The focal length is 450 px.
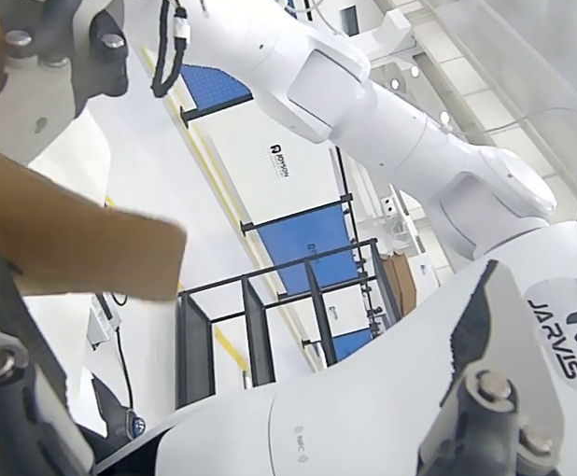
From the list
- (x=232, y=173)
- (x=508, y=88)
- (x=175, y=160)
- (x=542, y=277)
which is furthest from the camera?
(x=508, y=88)

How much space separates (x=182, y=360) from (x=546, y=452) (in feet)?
7.234

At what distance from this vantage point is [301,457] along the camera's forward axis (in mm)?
481

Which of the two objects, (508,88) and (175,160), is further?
(508,88)

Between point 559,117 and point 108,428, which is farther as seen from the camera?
point 559,117

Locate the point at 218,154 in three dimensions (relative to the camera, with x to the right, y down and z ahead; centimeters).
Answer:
(-60.4, -71.4, 380.7)

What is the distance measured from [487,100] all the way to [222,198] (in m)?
3.361

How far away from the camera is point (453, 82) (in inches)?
211.71

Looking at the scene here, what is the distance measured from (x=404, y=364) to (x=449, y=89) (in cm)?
561.7

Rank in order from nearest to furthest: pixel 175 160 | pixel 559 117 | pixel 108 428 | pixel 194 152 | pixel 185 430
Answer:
pixel 185 430 < pixel 108 428 < pixel 175 160 < pixel 194 152 < pixel 559 117

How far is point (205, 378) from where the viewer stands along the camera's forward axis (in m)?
2.229

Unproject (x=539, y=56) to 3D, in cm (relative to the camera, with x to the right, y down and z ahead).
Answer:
(251.0, -181.7, 456.9)

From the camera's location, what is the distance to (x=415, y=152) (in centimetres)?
51.9

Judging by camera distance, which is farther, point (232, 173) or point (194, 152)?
point (232, 173)

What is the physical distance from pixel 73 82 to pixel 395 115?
0.402m

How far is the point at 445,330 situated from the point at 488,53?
5.592 metres

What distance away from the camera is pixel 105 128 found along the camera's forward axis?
2074 mm

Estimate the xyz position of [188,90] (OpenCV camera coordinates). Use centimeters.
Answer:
(-77.6, -114.5, 341.5)

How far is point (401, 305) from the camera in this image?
2.044 meters

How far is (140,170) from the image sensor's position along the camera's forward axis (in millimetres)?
2357

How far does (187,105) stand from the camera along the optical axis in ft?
11.484

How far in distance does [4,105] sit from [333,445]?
0.453 m

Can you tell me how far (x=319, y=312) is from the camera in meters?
2.168
